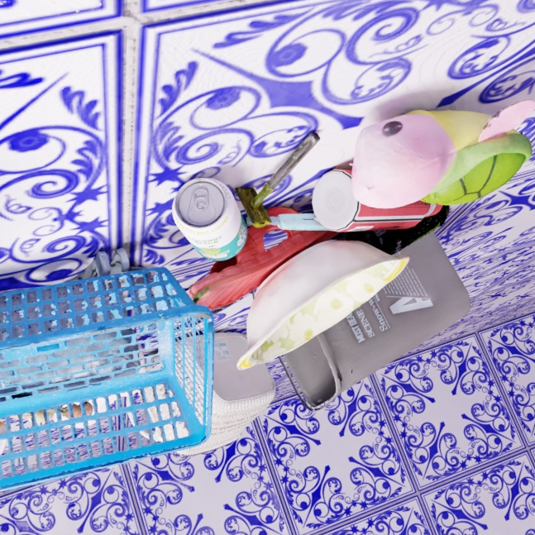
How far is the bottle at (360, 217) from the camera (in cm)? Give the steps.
Opposite edges: (323, 175), (430, 216)
True size across the view ~ 12.2 cm
Size in pixels = sqrt((430 - 323)**2 + (216 - 175)**2) = 115 px
Focal length ~ 760 px
Depth = focal length * true size / size in pixels = 760 * 12.2 / 115 = 80.6 cm
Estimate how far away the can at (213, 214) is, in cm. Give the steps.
Opposite edges: (210, 178), (210, 259)
True size across the view ~ 7.3 cm
Size in pixels = 259 - 178 = 81 px
Depth = focal length * true size / size in pixels = 760 * 7.3 / 81 = 68.5 cm
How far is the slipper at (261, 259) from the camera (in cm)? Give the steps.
Opposite edges: (212, 310), (330, 231)
True size across the view ~ 15.1 cm
Size in pixels = sqrt((330 - 212)**2 + (310 - 231)**2) = 142 px
Depth = focal length * true size / size in pixels = 760 * 15.1 / 142 = 80.8 cm
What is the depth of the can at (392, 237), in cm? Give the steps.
Opposite edges: (335, 238), (449, 208)
True size across the view ~ 13.9 cm
Size in pixels = sqrt((449 - 335)**2 + (238 - 208)**2) = 118 px
Depth = focal length * true size / size in pixels = 760 * 13.9 / 118 = 89.5 cm
